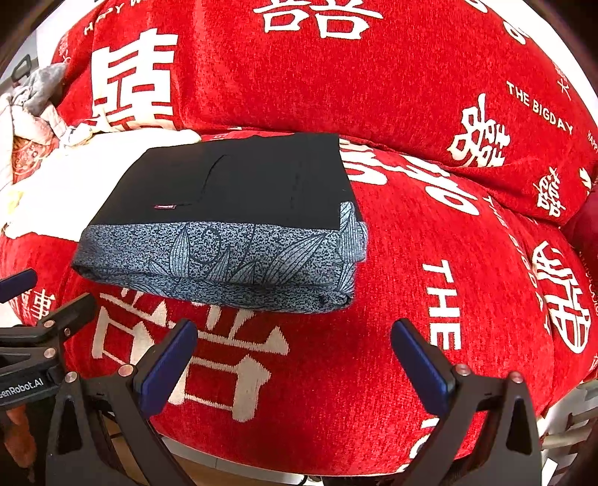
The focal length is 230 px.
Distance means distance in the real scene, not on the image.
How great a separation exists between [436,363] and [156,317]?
0.219m

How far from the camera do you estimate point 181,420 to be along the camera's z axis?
14.5cm

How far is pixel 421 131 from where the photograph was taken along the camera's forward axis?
1.217 feet

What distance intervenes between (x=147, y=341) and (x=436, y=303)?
0.291 metres

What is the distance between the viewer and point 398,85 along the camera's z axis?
0.318m

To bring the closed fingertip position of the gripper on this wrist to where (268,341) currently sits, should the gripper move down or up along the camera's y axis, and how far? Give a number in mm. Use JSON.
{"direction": "down", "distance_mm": 36}

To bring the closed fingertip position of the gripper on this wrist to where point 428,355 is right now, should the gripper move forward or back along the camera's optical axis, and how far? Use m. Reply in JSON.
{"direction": "back", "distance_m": 0.054}

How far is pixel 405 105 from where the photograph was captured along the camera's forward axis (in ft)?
1.121

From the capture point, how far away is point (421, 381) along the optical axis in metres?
0.073

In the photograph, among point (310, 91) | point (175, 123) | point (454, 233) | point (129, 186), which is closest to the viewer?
point (129, 186)

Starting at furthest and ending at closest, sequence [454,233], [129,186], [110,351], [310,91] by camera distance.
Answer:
[310,91] > [454,233] > [129,186] > [110,351]

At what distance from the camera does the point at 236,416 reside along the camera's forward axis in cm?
15.1

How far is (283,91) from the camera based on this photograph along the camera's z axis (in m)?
0.369

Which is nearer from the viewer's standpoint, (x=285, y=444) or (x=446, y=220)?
(x=285, y=444)

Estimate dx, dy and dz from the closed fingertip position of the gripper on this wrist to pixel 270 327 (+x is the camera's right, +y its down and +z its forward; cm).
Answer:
(-2.1, 2.5, 6.0)

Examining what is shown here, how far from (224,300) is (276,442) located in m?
0.131

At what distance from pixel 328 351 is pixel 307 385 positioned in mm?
34

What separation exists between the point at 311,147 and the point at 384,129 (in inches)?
10.52

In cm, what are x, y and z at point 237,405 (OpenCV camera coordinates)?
(-4.6, 12.3, 15.6)

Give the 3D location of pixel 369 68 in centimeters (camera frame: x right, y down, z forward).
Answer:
(14.2, -35.1, 31.1)

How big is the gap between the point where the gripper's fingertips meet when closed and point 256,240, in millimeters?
64

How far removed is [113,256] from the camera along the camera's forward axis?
0.153m

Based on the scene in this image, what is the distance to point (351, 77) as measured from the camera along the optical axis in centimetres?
32.9

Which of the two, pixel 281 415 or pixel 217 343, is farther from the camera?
pixel 217 343

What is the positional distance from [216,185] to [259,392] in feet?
0.605

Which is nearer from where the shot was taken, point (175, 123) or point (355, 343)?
point (355, 343)

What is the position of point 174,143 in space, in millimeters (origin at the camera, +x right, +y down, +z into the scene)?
(-261, -244, 413)
